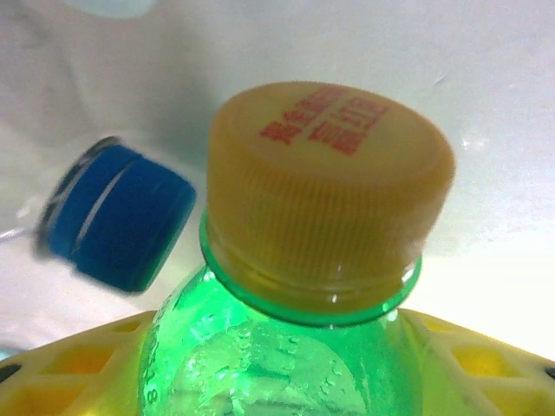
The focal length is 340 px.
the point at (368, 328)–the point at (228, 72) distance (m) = 0.065
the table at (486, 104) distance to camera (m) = 0.075
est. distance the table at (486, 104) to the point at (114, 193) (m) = 0.083
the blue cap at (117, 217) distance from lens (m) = 0.072
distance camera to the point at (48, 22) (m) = 0.082
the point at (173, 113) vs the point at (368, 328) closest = point at (368, 328)
